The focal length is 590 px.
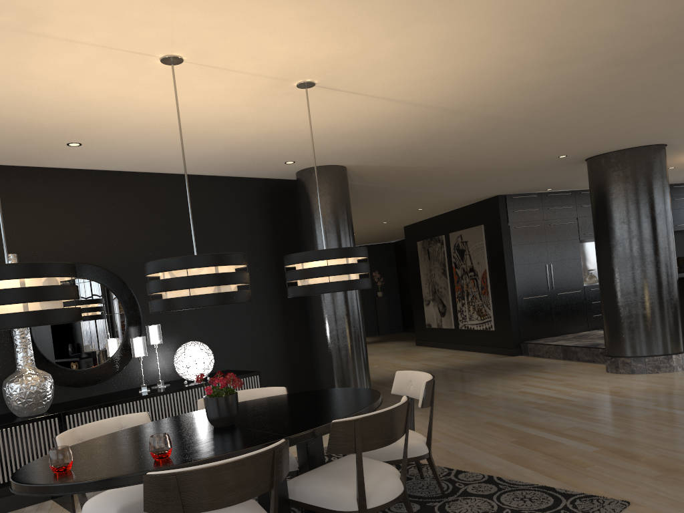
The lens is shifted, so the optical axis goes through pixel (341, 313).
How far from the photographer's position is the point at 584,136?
614 cm

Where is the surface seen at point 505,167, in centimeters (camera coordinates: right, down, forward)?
(207, -183, 745)

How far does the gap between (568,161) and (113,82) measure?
596 cm

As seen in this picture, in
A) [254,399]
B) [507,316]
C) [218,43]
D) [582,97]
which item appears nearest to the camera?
[218,43]

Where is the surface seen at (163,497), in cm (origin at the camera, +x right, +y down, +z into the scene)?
(-69, 72, 229)

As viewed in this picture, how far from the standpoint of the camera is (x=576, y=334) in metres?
10.3

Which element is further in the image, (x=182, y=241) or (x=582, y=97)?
(x=182, y=241)

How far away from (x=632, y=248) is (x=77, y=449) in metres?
6.55

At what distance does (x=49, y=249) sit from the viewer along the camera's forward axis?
4919 millimetres

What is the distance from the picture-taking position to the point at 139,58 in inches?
120

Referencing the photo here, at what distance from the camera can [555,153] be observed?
686 centimetres

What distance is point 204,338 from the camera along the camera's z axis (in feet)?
19.1

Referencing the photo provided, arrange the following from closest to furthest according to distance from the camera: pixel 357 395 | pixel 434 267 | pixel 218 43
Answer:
1. pixel 218 43
2. pixel 357 395
3. pixel 434 267

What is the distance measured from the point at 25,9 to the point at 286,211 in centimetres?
415

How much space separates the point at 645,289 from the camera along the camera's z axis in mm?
7122

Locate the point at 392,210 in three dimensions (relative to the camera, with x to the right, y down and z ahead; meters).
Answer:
(0.89, -1.80, 10.39)

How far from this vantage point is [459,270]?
11.3 meters

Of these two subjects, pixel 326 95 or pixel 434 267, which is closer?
pixel 326 95

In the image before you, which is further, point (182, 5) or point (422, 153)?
point (422, 153)

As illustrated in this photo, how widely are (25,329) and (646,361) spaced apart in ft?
21.9

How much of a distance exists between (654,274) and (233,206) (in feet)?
16.5

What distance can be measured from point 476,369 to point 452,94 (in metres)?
5.51

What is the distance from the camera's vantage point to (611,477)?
3876 mm
